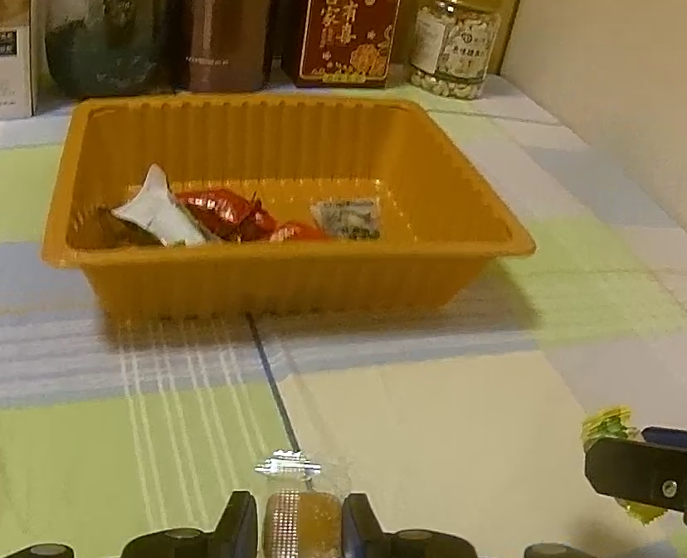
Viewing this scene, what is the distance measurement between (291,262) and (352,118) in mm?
205

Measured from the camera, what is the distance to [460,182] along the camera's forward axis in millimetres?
419

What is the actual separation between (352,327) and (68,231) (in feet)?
0.561

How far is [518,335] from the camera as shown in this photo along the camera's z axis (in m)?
0.391

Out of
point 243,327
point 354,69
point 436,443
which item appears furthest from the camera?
point 354,69

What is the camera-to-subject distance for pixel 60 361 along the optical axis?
305 mm

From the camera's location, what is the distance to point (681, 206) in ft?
1.931

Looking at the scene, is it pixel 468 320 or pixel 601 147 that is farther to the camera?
pixel 601 147

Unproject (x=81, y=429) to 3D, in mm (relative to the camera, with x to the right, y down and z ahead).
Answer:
(-126, 70, 274)

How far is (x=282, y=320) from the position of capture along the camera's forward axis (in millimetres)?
363

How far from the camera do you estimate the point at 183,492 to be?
0.260m

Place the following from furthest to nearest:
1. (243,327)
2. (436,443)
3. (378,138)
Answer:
(378,138) → (243,327) → (436,443)

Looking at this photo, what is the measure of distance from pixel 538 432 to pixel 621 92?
49.5 centimetres

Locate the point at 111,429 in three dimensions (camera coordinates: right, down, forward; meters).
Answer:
(-0.112, 0.071, 0.279)

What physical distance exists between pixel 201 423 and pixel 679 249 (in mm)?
481

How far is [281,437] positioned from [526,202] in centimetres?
34.8

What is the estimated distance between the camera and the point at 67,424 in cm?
27.5

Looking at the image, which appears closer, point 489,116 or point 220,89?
point 220,89

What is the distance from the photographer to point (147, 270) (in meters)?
0.305

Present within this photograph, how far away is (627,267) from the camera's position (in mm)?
494

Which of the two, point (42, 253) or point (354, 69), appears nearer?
point (42, 253)

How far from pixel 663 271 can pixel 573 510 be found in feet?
0.984

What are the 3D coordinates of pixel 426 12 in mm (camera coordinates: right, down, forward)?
(100, -317, 687)
